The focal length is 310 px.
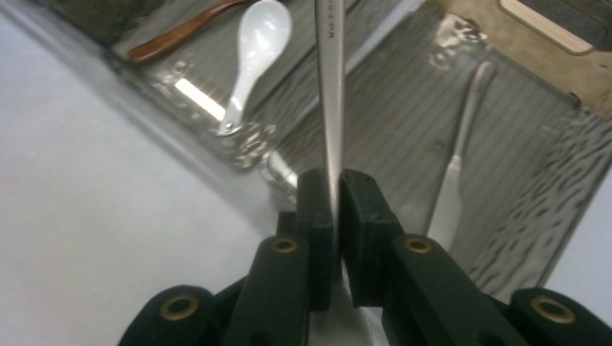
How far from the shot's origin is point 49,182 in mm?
238

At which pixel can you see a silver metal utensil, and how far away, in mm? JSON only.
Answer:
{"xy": [329, 94], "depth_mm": 88}

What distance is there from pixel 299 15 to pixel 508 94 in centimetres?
20.5

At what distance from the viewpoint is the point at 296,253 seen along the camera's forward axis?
0.217 feet

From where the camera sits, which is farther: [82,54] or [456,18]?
[456,18]

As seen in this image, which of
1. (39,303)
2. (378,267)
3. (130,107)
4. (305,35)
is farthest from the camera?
(305,35)

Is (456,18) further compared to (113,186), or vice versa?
(456,18)

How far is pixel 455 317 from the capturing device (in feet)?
0.16

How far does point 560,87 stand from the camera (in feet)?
0.93

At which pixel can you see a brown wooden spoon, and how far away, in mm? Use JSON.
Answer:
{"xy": [181, 35], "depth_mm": 271}

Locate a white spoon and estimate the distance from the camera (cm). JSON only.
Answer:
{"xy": [257, 43], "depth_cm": 26.4}

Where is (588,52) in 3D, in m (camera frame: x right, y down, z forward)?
(0.230, -0.098, 0.254)

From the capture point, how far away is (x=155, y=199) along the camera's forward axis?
0.781ft

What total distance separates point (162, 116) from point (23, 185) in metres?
0.11

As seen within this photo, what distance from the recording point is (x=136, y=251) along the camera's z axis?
0.23m

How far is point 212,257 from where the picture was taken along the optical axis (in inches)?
8.97

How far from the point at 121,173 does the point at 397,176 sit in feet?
0.71

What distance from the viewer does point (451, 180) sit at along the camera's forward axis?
10.00 inches

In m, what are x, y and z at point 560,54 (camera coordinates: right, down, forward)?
(0.218, -0.102, 0.266)

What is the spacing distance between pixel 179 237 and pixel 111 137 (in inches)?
3.96
